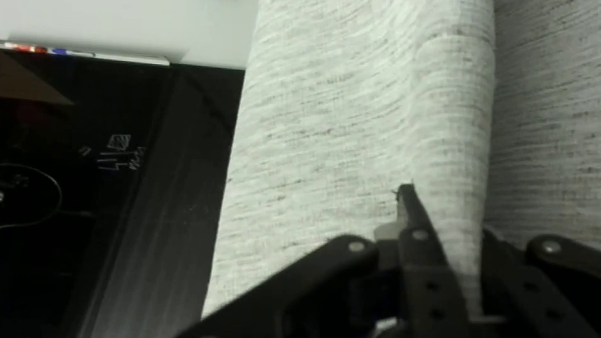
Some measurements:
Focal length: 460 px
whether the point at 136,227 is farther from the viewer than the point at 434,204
Yes

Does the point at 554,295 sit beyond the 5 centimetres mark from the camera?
Yes

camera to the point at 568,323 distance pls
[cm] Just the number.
8.3

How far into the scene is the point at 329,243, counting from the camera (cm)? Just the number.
12.3

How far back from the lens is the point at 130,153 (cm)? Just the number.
159.7

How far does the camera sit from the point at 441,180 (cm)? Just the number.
13.8

